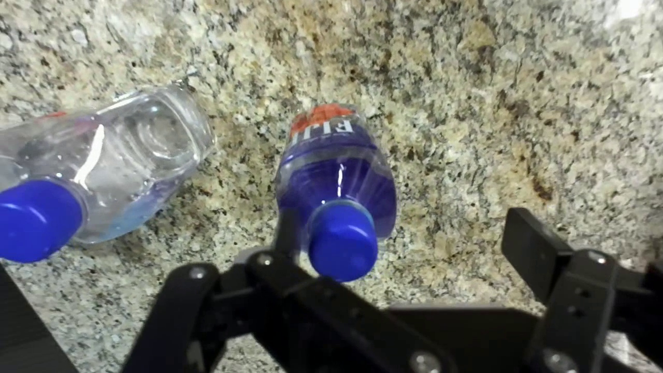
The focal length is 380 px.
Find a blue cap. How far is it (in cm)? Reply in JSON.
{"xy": [40, 207], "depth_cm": 14.9}
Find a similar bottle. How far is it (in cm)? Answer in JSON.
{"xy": [97, 163], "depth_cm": 17.9}
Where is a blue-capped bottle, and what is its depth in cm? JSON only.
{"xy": [334, 177], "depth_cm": 18.1}
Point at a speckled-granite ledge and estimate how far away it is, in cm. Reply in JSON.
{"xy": [505, 88], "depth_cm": 31.3}
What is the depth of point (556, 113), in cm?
32.2
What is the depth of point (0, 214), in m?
0.14
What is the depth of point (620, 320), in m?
0.11
